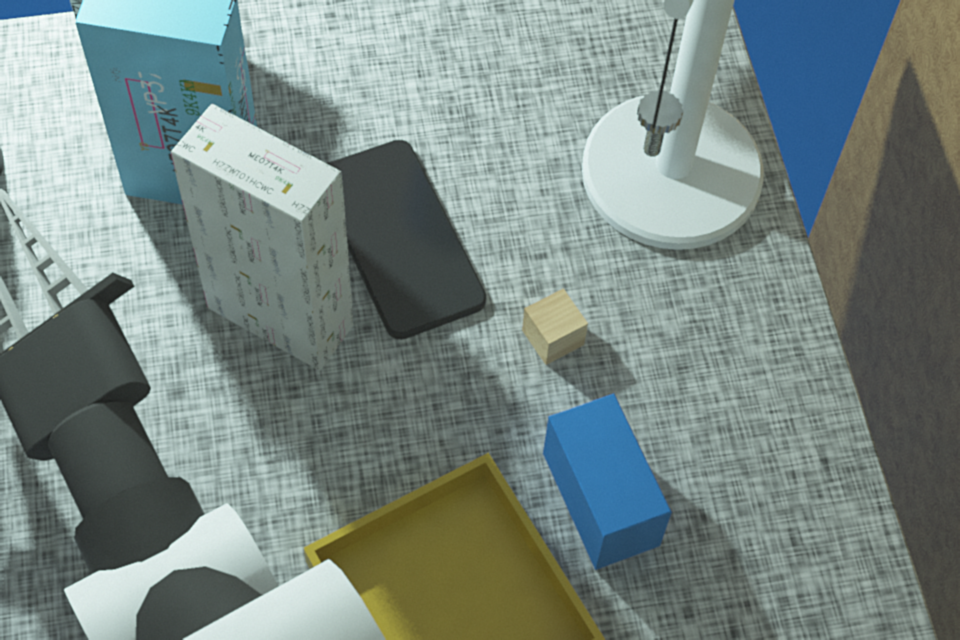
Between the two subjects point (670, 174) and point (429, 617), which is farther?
point (670, 174)

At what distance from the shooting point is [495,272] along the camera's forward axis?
1096mm

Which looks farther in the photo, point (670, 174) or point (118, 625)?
point (670, 174)

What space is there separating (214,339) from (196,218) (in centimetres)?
11.9

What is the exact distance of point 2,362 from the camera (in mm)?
939

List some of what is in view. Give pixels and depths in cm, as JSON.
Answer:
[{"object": "bolt", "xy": [664, 119], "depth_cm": 85.8}, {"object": "box", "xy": [162, 79], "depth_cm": 99.0}]

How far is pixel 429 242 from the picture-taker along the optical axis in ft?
3.597

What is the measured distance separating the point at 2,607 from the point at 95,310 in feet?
0.631

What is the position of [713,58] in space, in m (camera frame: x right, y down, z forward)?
(0.144, -0.161, 1.007)

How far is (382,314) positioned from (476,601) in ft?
0.666

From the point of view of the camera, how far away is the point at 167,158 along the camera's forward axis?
106.7 cm

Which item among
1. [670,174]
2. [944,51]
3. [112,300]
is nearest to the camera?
[112,300]

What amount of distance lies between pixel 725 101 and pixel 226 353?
0.399m

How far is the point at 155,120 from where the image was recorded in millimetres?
1031

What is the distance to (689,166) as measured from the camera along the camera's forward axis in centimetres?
111.3

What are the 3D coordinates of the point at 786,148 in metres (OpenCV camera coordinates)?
(0.418, -0.234, 2.233)

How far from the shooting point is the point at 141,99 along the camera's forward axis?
1013 mm

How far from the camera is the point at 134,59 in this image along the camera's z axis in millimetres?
978
